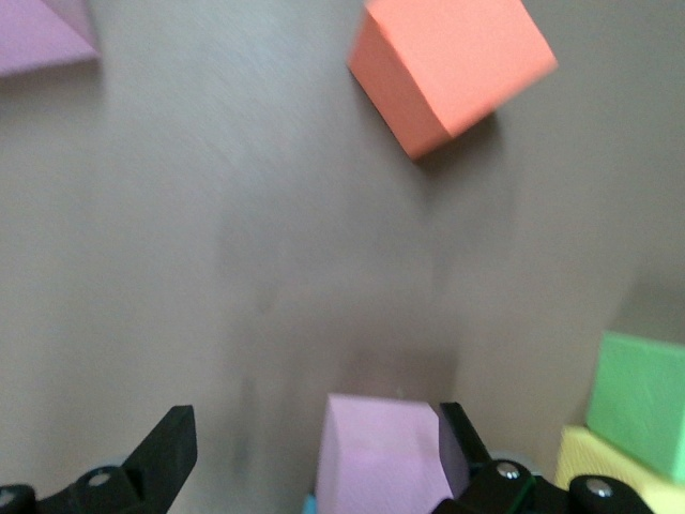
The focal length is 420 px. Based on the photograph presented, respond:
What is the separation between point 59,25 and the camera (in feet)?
0.597

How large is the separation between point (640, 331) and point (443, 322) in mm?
128

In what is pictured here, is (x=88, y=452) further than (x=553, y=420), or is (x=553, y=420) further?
(x=553, y=420)

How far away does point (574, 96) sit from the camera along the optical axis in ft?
0.790

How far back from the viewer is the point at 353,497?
17.5cm

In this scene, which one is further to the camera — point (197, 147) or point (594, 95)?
point (594, 95)

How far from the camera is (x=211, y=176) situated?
221 mm

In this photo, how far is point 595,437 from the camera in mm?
243

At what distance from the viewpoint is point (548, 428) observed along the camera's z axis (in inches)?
9.90

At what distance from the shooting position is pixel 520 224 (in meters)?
0.242

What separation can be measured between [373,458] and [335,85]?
0.616 feet

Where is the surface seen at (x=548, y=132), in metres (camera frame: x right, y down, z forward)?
(0.119, -0.074, 0.240)

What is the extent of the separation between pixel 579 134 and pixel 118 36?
261 mm

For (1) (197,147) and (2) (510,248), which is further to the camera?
(2) (510,248)

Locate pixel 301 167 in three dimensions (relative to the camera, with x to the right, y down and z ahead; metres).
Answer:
(-0.024, -0.050, 0.226)

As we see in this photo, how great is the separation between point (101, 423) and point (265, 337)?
99 millimetres

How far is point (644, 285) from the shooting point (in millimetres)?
253

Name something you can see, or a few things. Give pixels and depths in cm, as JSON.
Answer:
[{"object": "green block", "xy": [642, 402], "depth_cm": 21.8}, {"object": "pink block", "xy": [380, 451], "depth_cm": 17.7}]
